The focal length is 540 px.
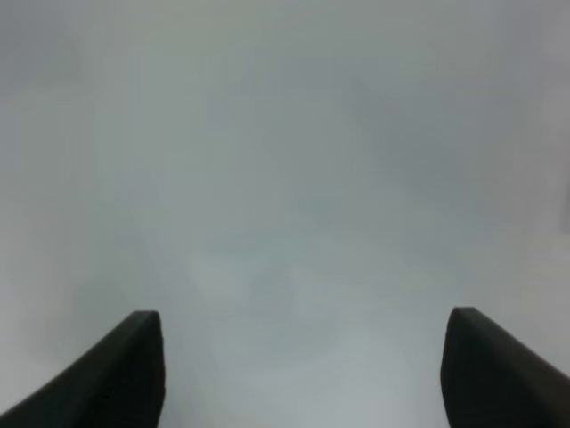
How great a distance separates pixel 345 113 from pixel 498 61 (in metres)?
0.075

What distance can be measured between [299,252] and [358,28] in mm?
116

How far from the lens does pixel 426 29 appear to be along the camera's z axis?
0.825 ft

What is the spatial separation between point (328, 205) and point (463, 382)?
0.178m

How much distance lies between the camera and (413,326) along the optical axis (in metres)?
0.303

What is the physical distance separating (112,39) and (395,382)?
23.7 centimetres

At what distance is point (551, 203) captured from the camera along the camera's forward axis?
0.279 m

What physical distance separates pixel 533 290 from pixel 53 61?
0.271 m

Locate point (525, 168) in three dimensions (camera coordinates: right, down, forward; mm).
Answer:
(121, -22, 273)

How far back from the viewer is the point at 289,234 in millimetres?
285

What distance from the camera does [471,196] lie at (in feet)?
0.913

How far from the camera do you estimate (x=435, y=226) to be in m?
0.284

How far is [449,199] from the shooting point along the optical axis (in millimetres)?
279

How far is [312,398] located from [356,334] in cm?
4.9

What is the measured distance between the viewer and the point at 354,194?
278mm

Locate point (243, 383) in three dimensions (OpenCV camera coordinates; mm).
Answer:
(-23, 100, 315)

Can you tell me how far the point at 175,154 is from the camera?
27.1 cm

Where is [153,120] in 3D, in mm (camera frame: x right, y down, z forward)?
(-64, -44, 266)
